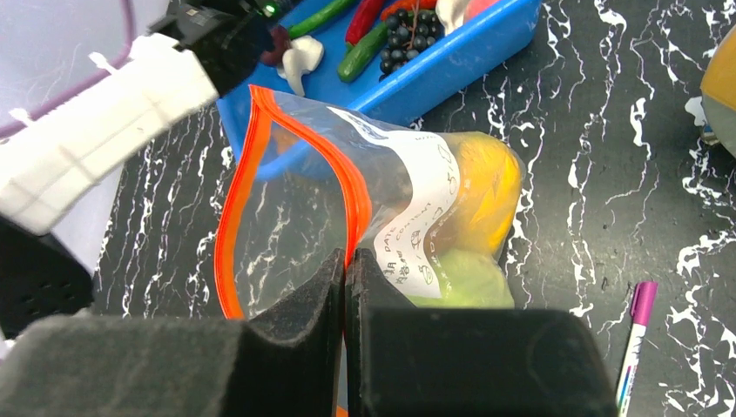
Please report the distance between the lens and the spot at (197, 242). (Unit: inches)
23.4 in

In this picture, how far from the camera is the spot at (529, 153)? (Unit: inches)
16.6 in

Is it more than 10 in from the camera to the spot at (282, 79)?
Yes

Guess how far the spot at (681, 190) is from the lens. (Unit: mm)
358 mm

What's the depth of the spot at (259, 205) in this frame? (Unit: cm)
20.9 cm

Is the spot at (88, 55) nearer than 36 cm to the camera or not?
No

